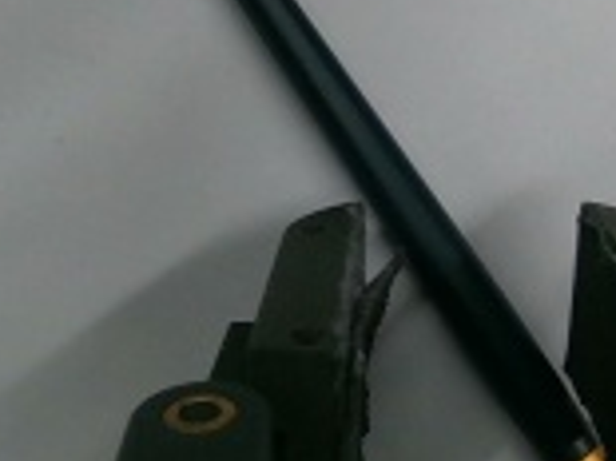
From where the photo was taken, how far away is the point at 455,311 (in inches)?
4.36

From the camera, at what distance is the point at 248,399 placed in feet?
0.227

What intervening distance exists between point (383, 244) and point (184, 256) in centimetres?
2.6

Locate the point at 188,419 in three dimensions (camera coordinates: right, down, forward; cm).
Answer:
(-0.9, 1.5, 6.9)

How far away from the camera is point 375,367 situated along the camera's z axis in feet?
0.370

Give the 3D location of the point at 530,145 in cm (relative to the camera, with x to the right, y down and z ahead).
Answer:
(3.1, -1.2, 11.8)

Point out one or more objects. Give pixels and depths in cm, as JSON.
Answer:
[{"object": "brush", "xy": [391, 168], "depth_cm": 11.2}]

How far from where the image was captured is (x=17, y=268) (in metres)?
0.114

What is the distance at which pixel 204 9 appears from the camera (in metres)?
0.120

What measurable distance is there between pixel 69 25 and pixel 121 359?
0.045 m

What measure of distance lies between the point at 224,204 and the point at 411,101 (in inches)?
1.15

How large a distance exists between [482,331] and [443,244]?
0.040 feet

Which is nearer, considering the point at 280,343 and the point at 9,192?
the point at 280,343

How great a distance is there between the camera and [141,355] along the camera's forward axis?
113mm

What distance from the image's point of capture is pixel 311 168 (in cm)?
11.7

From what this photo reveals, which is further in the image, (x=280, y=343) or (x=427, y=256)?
(x=427, y=256)

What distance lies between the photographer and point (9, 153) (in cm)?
11.6
